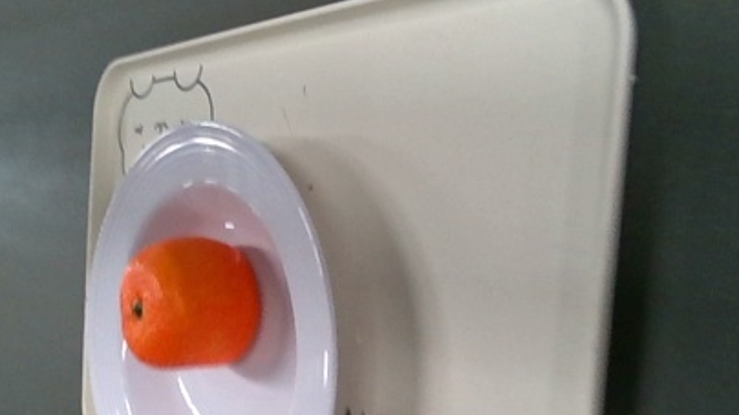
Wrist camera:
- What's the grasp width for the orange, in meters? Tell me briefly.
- Looks like 0.066 metres.
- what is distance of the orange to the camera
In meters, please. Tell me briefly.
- The orange sits about 0.325 metres away.
